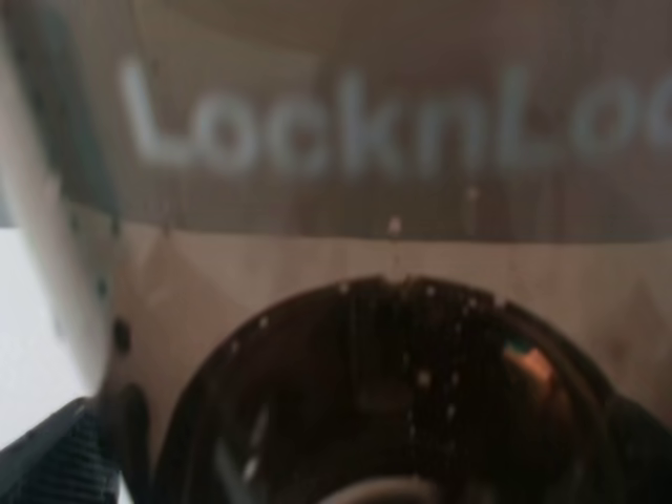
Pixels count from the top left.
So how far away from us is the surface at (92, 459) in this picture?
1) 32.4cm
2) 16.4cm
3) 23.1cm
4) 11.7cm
4) 11.7cm
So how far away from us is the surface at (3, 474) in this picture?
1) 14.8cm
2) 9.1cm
2) 9.1cm
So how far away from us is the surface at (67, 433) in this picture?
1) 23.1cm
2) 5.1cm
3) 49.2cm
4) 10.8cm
4) 10.8cm
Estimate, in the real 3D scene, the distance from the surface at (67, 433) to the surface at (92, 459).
1.2cm
